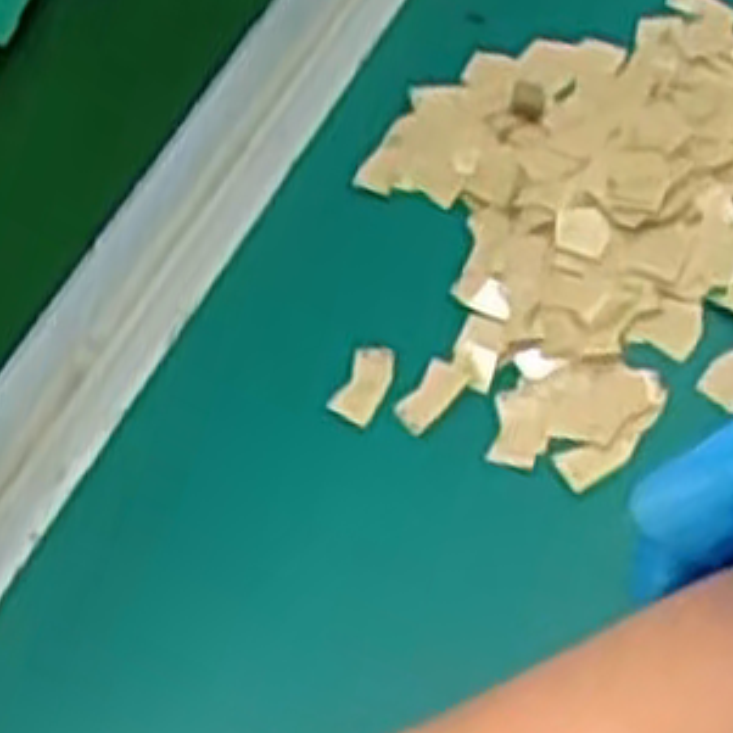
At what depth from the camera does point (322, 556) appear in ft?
1.44

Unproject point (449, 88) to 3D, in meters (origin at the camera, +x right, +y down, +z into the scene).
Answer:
(0.023, -0.077, 0.498)

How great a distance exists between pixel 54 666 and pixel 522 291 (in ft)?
0.48

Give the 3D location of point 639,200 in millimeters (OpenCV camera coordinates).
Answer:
(71, -43, 469)

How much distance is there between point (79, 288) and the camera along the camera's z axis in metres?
0.48

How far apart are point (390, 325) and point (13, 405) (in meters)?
0.10

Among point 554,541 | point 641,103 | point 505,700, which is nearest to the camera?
point 505,700

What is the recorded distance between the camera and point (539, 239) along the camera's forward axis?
46.6 cm

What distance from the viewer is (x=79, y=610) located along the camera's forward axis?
43.7 cm

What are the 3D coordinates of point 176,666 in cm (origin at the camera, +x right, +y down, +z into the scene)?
(-4.5, 7.0, 43.0)

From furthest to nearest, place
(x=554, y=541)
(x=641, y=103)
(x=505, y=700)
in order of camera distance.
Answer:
(x=641, y=103) > (x=554, y=541) > (x=505, y=700)

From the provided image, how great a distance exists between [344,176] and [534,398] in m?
0.08

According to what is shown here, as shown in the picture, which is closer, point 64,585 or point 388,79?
point 64,585

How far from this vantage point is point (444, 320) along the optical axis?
0.46 metres

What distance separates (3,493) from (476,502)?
116mm

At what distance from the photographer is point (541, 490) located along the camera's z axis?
43.6 cm

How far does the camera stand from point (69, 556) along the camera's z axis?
0.44 metres

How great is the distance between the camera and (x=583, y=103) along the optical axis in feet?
1.60

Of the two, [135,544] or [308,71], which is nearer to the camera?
[135,544]

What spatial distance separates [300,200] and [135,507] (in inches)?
3.77

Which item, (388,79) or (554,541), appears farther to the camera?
(388,79)

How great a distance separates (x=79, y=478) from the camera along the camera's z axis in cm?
44.8

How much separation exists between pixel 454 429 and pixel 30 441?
4.16 inches
